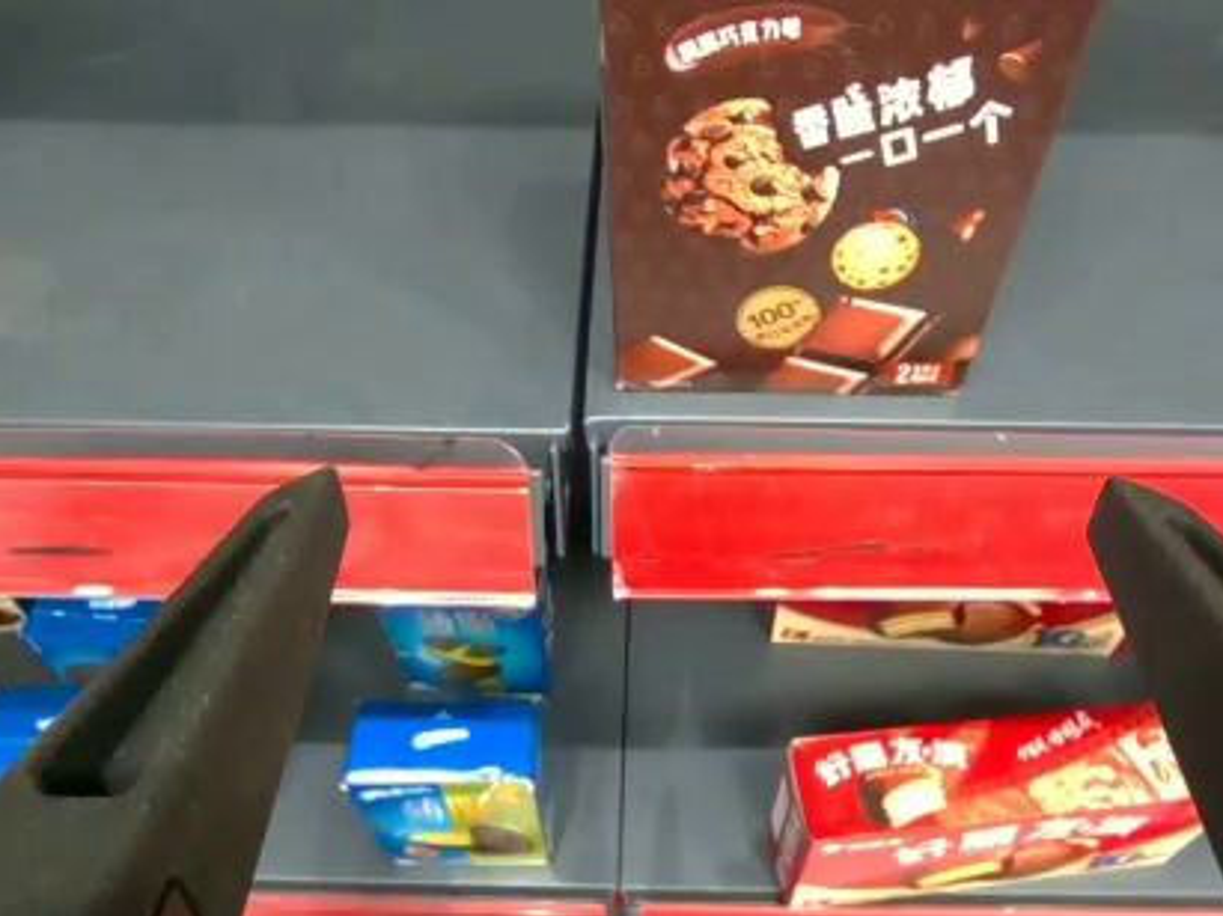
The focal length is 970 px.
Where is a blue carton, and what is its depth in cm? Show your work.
Pixel: (444, 756)
Edges: (343, 782), (537, 782)
Apparent size = 537 - 343 = 194 px
Physical size ≈ 9.6 cm
Depth = focal length × physical size / apparent size = 970 × 9.6 / 194 = 48.0 cm
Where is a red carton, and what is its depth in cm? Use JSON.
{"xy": [935, 807], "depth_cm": 49.3}
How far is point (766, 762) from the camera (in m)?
0.61
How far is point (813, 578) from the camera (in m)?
0.26
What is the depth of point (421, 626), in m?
0.56
